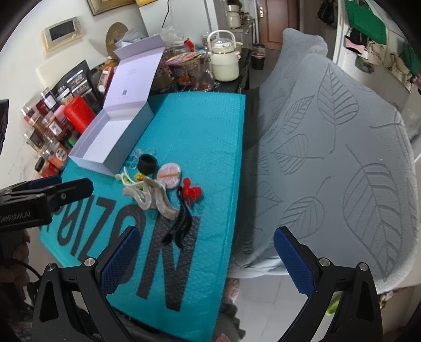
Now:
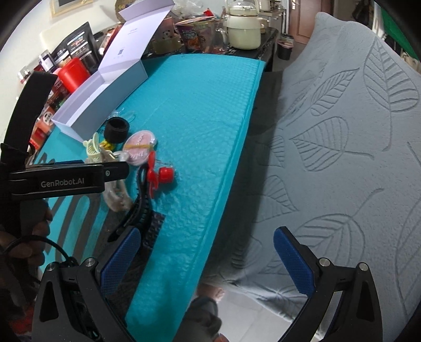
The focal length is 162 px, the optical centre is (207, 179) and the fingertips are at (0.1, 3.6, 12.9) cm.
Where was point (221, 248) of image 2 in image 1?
[234, 243]
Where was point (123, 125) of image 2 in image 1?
[153, 160]
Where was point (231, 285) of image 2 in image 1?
[246, 268]
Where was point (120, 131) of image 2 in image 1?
[152, 165]
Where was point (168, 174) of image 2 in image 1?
[198, 191]
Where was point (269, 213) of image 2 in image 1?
[264, 208]
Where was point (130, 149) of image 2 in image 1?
[163, 178]
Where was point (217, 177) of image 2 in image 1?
[228, 188]
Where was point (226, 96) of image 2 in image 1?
[222, 130]
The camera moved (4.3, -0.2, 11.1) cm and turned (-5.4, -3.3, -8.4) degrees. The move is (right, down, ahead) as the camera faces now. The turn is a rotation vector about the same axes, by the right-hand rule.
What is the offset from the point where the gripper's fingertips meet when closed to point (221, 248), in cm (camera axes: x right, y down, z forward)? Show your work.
Same point in image 1: (234, 243)
Lens distortion: small
With the camera's turn undone = (234, 243) rotated by (5.4, 3.3, 8.4) degrees = (234, 230)
Parallax in y = 230 − 248 = -18 px
Pixels from centre = 230 − 179 = 51 px
Depth = (focal length × move down − pixels from centre × move ahead) / parallax = (162 × (-0.2) − 51 × 11.1) / (-18) = (-32.4 − 566.1) / (-18) = -598.5 / (-18) = 33.2 cm
Right of the camera ≈ 3.1 cm
Down from the camera ≈ 15.2 cm
From the fingertips = (right, down, depth) − fingertips = (3.1, 15.2, 33.2) − (0.1, 3.6, 12.9) = (3.0, 11.6, 20.3) cm
Between the fingers? no
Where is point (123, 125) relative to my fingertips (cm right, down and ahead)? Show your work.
Same point in image 1: (153, 160)
Lens distortion: too large to triangulate
Depth by eye ≈ 22.2 cm
Right of the camera ≈ -13.2 cm
Down from the camera ≈ -8.5 cm
From the fingertips = (right, down, depth) − fingertips = (-13.2, -8.5, 22.2) − (0.1, 3.6, 12.9) = (-13.3, -12.1, 9.3) cm
Between the fingers? no
